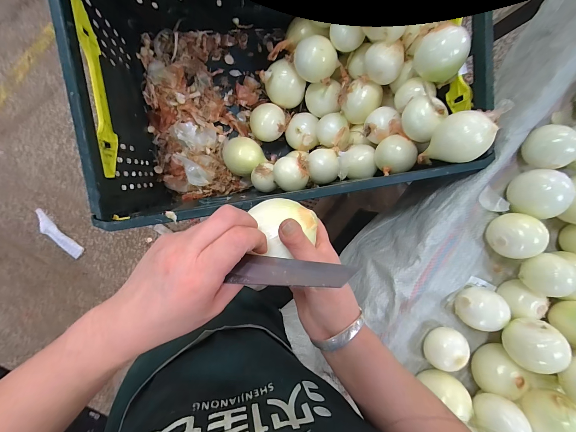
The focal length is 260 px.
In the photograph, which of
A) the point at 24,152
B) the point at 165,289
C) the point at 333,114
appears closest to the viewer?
the point at 165,289

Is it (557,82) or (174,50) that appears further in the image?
(174,50)

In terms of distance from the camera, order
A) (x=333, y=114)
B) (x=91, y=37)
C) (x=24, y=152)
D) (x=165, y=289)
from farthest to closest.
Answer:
(x=24, y=152) > (x=333, y=114) > (x=91, y=37) > (x=165, y=289)

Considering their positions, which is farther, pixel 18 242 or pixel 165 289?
pixel 18 242

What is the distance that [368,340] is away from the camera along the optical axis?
0.24 m

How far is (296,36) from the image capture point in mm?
540

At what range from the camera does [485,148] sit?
0.38m

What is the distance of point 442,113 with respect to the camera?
16.36 inches

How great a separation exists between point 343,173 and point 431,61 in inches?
8.92

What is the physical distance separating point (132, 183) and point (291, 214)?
0.37m

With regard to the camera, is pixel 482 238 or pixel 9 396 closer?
pixel 9 396

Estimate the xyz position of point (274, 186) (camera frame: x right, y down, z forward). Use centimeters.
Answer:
(-2.8, -6.2, 54.8)

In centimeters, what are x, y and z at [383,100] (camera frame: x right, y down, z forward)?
(20.2, -24.3, 55.5)

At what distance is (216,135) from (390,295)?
0.50 m

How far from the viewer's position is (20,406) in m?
0.18

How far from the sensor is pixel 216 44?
1.954 ft

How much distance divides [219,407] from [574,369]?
492mm

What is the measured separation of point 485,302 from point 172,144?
0.67 meters

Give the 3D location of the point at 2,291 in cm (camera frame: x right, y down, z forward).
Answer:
(-120.6, 31.7, 110.7)

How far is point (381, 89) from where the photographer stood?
521 mm

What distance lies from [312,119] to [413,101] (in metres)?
0.21

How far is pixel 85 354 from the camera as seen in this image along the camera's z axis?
7.50 inches

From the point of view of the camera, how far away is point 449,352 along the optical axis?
0.42 meters
